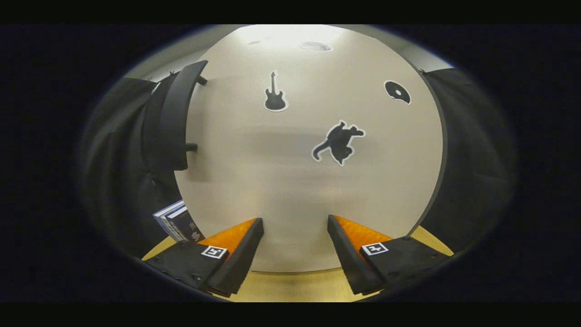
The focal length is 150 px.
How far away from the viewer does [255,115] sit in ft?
0.438

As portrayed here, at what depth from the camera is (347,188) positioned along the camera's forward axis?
0.513 ft

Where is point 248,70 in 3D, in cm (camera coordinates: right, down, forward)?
(-4.9, -12.1, 12.0)

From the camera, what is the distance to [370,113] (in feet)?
0.450

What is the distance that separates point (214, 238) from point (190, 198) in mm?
88

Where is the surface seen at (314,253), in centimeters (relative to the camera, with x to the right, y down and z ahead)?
(3.0, 14.0, 18.2)

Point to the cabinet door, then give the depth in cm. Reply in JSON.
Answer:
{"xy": [281, 191], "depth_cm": 15.4}

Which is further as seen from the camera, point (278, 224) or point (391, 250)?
point (278, 224)

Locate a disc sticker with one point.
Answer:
(397, 92)

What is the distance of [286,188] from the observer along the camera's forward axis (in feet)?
0.503

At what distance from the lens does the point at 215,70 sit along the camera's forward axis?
0.115 metres

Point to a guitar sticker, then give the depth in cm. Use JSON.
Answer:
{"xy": [274, 93], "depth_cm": 12.9}

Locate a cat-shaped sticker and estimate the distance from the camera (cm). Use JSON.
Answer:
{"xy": [338, 141], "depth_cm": 14.3}

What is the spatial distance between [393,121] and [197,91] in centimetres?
23.3

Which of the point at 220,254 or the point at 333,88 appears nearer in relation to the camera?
the point at 220,254

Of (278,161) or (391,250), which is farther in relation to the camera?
(278,161)

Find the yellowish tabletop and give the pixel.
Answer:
[291,286]

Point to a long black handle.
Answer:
(174,120)

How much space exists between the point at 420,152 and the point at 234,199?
0.253 meters

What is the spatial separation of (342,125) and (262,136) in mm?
81

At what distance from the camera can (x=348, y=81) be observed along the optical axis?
0.418ft

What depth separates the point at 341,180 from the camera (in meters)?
0.154

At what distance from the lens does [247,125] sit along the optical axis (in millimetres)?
135
